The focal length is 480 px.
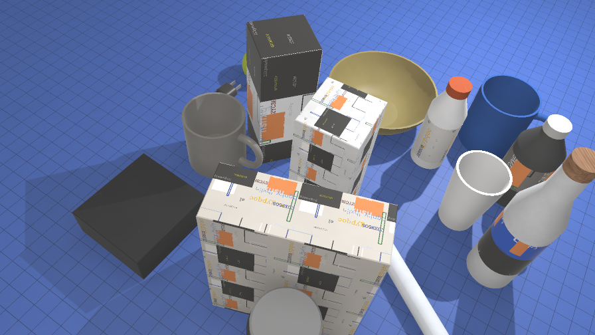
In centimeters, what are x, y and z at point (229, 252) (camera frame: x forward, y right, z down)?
(44.2, -6.3, 7.8)

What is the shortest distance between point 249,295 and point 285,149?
0.240 m

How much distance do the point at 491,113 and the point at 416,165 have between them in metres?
0.128

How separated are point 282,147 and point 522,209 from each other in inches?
12.74

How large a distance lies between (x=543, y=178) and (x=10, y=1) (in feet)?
3.084

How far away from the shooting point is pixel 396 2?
96.5 centimetres

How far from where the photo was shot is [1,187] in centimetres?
64.2

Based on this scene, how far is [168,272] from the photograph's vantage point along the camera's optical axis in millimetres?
588

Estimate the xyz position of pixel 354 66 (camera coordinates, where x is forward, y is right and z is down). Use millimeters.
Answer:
(783, 93, -165)

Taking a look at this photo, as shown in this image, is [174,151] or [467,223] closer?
[467,223]

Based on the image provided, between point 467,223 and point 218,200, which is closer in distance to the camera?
point 218,200

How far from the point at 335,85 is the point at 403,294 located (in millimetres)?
264

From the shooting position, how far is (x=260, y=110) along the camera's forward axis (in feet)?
1.983

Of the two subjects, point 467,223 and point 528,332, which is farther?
point 467,223

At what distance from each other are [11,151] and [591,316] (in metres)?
0.805

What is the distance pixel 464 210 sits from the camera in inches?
23.88

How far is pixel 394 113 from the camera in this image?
30.44 inches

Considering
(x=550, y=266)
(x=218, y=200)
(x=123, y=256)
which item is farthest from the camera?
(x=550, y=266)

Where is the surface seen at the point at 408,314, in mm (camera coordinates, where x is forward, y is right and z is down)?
(579, 135, 179)

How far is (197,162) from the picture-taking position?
2.154 feet

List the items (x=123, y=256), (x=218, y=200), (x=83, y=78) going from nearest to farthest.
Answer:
(x=218, y=200) < (x=123, y=256) < (x=83, y=78)

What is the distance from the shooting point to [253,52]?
57.2 centimetres

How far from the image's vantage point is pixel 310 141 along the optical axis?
48.9 centimetres
